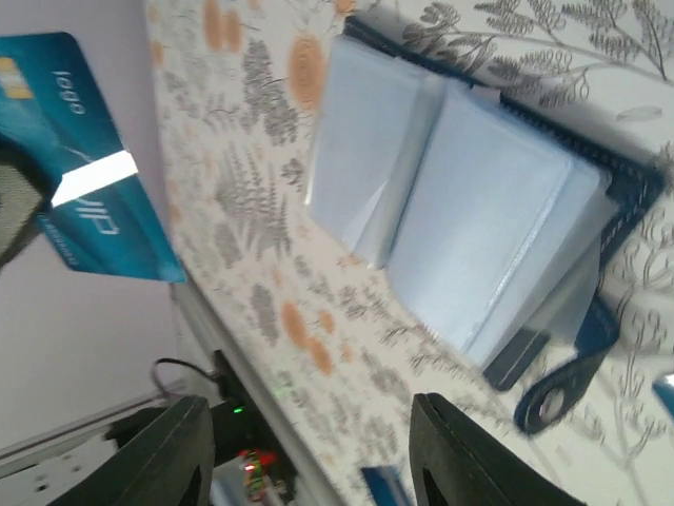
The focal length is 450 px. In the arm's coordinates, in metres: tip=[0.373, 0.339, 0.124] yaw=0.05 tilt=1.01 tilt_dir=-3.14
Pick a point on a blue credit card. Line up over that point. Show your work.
Blue credit card: at (16, 79)
Where the gripper would land: (594, 293)
Gap right in the image ≈ -0.085 m
Gap up in the image ≈ 0.067 m
Image right, in the arm's axes = (cos(yaw), sin(yaw)) = (cos(0.05), sin(0.05)) = (0.999, 0.050)
Image up, in the arm's axes = (-sin(yaw), cos(yaw)) = (-0.050, 0.999)
Move = gap right * image right + gap up * image up = -0.085 * (0.999, 0.050) + 0.067 * (-0.050, 0.999) = (-0.088, 0.063) m
New position = tip + move = (0.373, 0.339) + (-0.088, 0.063) = (0.285, 0.402) m
Length of the move = sqrt((-0.088)^2 + 0.063^2) = 0.108 m
Lined up before moving (within 0.02 m)? 0.108 >= 0.02, so no
